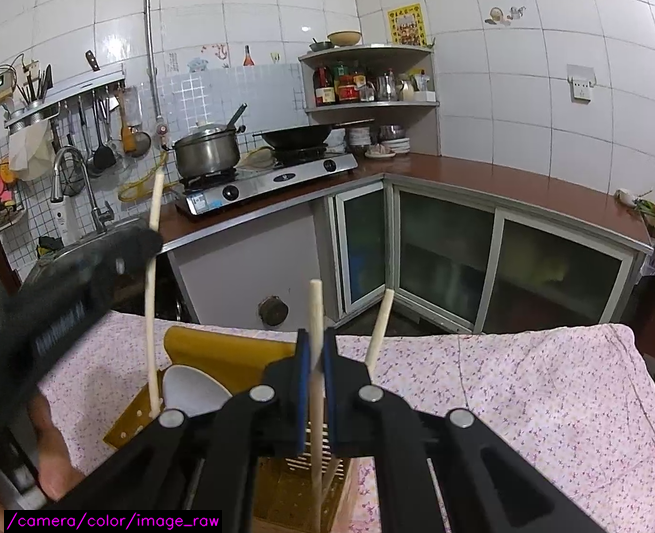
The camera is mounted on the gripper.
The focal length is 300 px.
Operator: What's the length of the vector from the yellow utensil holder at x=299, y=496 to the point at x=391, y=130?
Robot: 175.6 centimeters.
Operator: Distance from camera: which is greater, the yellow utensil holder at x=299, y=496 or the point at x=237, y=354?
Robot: The yellow utensil holder at x=299, y=496.
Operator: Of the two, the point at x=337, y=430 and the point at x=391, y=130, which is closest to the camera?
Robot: The point at x=337, y=430.
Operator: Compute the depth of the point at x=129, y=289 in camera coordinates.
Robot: 79.5 centimeters.
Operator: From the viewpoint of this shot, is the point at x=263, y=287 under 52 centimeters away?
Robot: Nope.
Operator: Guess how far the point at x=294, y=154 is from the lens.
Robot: 116.7 centimeters.
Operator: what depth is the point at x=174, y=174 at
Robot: 120.7 centimeters.
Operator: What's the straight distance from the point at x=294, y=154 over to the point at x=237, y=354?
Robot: 113.9 centimeters.
